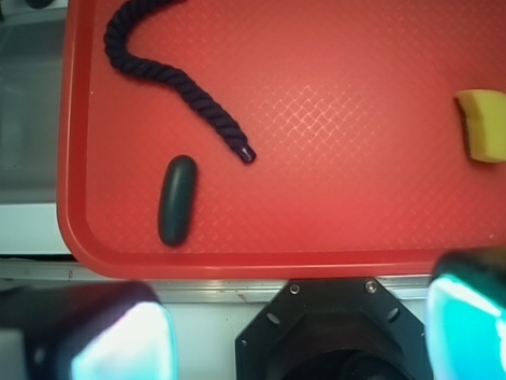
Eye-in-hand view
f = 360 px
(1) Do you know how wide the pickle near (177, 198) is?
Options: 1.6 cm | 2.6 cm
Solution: 2.6 cm
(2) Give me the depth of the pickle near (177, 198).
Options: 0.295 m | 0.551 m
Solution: 0.295 m
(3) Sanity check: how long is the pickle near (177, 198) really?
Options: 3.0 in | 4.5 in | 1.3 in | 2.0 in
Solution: 3.0 in
